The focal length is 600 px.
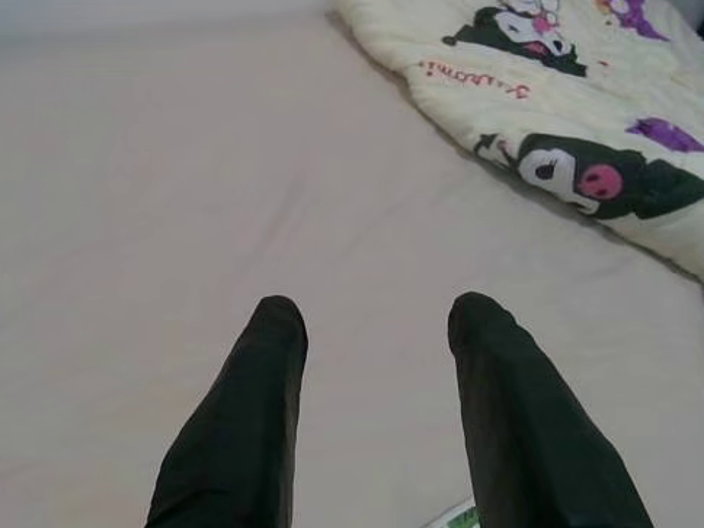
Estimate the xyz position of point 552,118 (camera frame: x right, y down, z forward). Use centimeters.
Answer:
(24.0, -17.6, 72.1)

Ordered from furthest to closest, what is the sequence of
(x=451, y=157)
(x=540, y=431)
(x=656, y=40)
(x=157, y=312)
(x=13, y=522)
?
(x=656, y=40)
(x=451, y=157)
(x=157, y=312)
(x=13, y=522)
(x=540, y=431)

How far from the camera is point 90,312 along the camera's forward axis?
48.6cm

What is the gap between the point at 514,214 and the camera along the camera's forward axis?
0.661 meters

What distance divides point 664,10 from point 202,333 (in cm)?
95.1

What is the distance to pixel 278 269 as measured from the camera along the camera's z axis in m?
0.553

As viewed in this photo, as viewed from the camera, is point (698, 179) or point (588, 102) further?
point (588, 102)

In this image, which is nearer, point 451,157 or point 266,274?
point 266,274

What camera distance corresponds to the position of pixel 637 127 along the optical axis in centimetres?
75.2

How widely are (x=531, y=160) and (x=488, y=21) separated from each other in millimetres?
337

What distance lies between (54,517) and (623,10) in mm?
1034

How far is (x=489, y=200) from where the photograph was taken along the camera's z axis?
671 mm

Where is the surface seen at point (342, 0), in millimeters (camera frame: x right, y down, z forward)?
(-15, -402, 896)

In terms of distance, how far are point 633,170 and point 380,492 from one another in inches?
16.04

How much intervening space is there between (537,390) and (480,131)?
65.8 centimetres

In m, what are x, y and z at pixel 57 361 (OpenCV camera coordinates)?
(-0.227, 0.075, 0.450)

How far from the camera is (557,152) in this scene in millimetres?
637

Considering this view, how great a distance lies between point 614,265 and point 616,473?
24.02 inches

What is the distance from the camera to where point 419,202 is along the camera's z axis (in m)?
0.652

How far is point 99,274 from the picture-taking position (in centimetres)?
51.6

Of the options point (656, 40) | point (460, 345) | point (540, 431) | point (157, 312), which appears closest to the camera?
point (540, 431)

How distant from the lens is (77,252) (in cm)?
52.8
